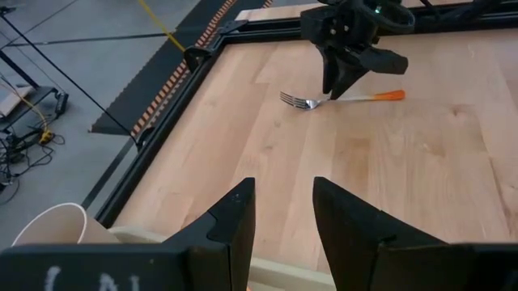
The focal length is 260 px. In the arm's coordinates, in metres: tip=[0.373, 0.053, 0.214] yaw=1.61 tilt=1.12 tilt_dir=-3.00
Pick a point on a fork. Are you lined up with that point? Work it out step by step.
Fork: pixel (355, 96)
Where the gripper would land, going straight down: below the image
Error right in the image ~ 0.112 m
Error up in the image ~ 0.309 m
Image right, in the arm's axes = (cos(yaw), sin(yaw)) = (cos(1.61), sin(1.61)) = (-0.039, 0.999)
Image up, in the arm's axes = (-sin(yaw), cos(yaw)) = (-0.999, -0.039)
Move = error right * image right + error up * image up = 0.112 * (-0.039, 0.999) + 0.309 * (-0.999, -0.039) = (-0.313, 0.100) m
New position = tip + move = (0.373, 0.053) + (-0.313, 0.100) = (0.060, 0.153) m
Distance to move = sqrt((-0.313)**2 + 0.100**2) = 0.329 m
Lined up (within 0.02 m)? 0.329 >= 0.02, so no
